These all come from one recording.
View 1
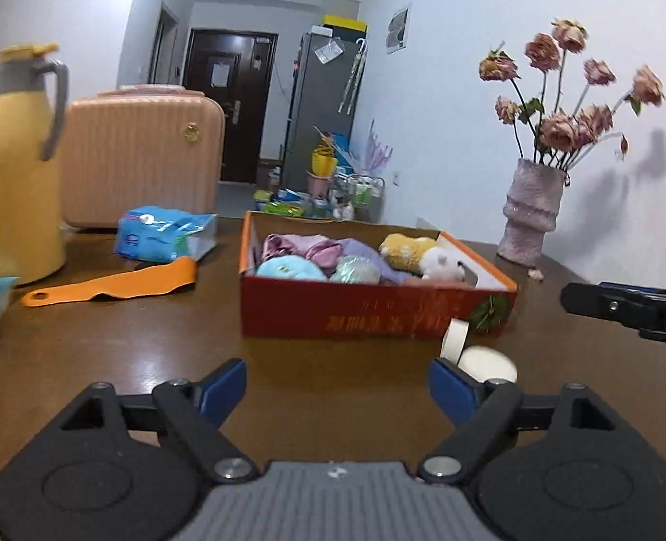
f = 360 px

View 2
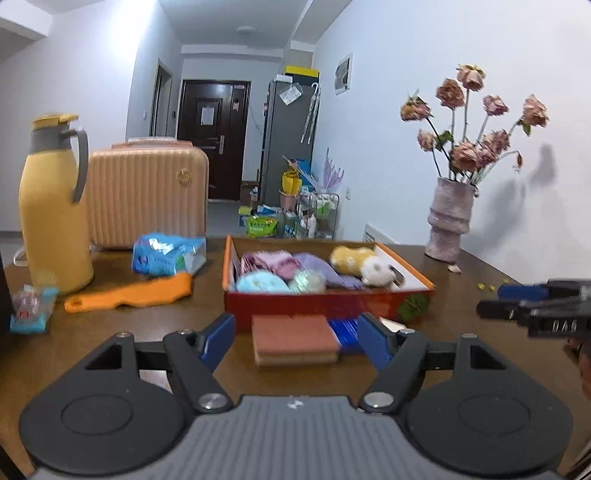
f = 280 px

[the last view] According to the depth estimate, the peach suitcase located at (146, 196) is 22.1 inches from the camera.
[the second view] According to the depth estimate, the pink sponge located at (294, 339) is 13.2 inches from the camera.
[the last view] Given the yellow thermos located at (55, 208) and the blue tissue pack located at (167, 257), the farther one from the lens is the blue tissue pack.
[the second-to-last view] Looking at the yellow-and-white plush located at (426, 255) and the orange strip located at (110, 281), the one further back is the yellow-and-white plush.
